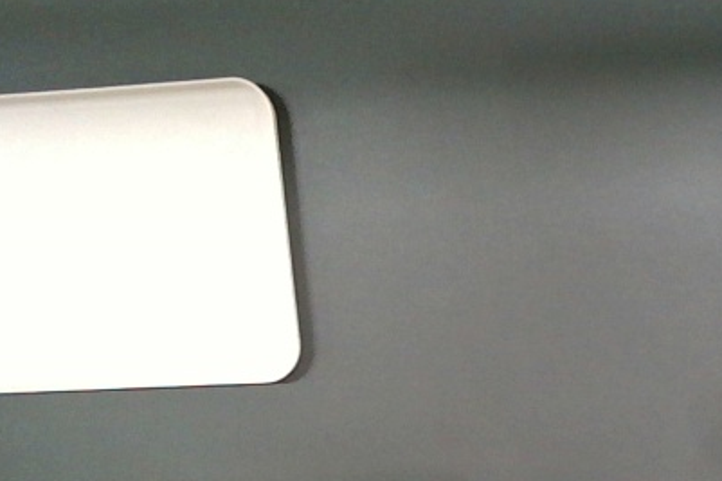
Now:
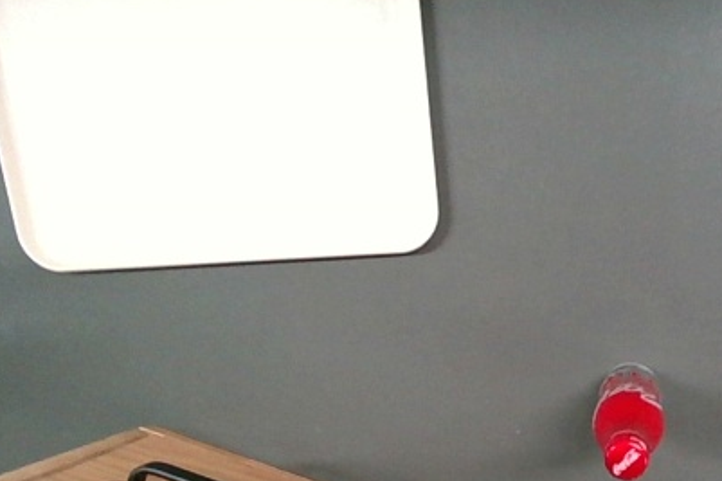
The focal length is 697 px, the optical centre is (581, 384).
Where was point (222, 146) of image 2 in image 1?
[105, 284]
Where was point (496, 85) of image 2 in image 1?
[350, 233]
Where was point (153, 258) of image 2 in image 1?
[43, 383]
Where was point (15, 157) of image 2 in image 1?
out of view
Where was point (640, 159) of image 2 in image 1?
[482, 300]
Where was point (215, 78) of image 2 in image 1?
[98, 224]
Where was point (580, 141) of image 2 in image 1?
[428, 283]
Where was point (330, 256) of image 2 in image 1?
[203, 384]
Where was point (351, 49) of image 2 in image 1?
[220, 200]
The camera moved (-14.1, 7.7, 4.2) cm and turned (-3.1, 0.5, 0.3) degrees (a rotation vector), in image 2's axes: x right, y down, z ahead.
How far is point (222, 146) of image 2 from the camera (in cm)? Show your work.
In image 1: (105, 284)
Lens distortion: small
Without the rotation = (105, 284) rotated by (3.1, -0.5, -0.3) degrees = (91, 247)
Parallax in x = 91 − 222 = -131 px
Pixels from centre = 91 − 581 = -490 px
Depth = (focal length × move right − pixels from centre × move ahead) / parallax = (697 × (-14.1) − (-490) × 4.2) / (-131) = (-9827.7 − (-2058)) / (-131) = -7769.7 / (-131) = 59.3 cm
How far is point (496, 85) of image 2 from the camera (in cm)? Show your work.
In image 1: (350, 233)
Lens distortion: small
Without the rotation = (350, 233) rotated by (3.1, -0.5, -0.3) degrees = (339, 194)
Parallax in x = 339 − 496 = -157 px
Pixels from centre = 339 − 581 = -242 px
Depth = (focal length × move right − pixels from centre × move ahead) / parallax = (697 × (-14.1) − (-242) × 4.2) / (-157) = (-9827.7 − (-1016.4)) / (-157) = -8811.3 / (-157) = 56.1 cm
